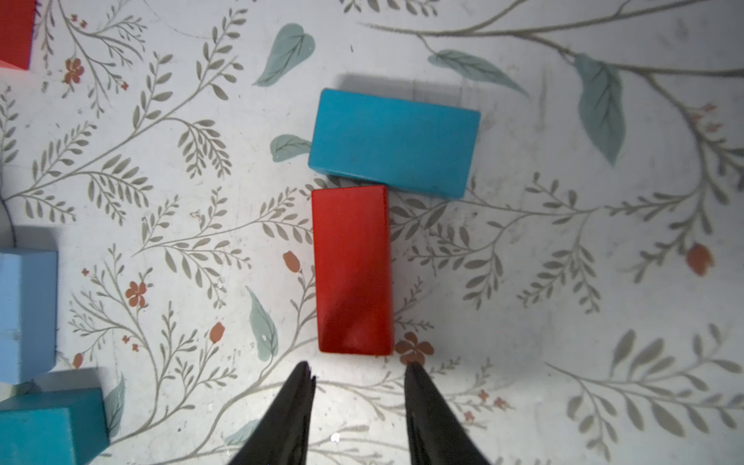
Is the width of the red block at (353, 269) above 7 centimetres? No
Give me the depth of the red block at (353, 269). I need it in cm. 9.6 centimetres
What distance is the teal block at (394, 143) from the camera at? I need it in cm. 9.6 centimetres
